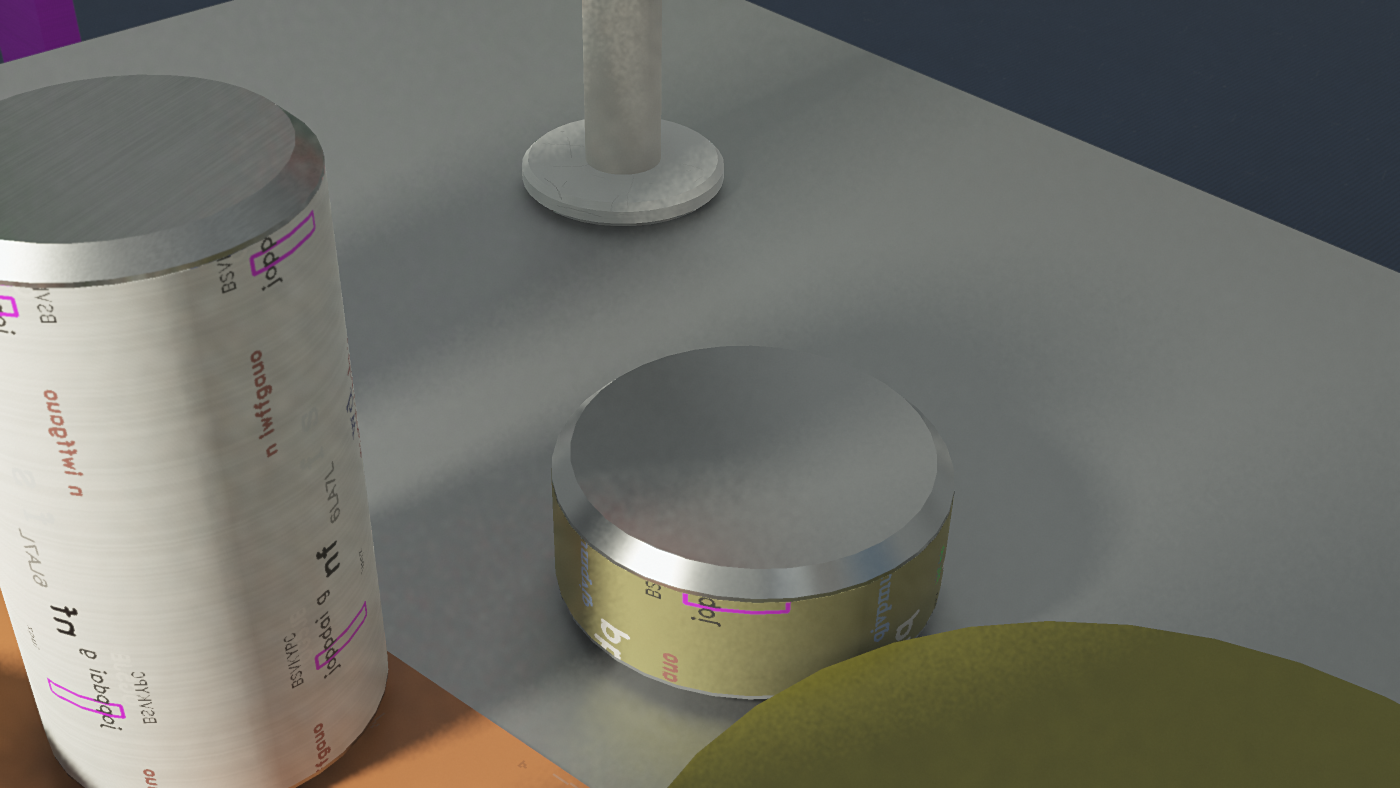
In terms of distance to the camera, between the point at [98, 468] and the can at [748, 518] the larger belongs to the can at [748, 518].
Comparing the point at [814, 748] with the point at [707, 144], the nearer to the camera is the point at [814, 748].
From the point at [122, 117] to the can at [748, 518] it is 5 in.
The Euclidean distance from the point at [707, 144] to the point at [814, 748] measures 10 in.
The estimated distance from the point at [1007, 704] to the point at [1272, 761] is 2 in.
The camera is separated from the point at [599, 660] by 13 in.
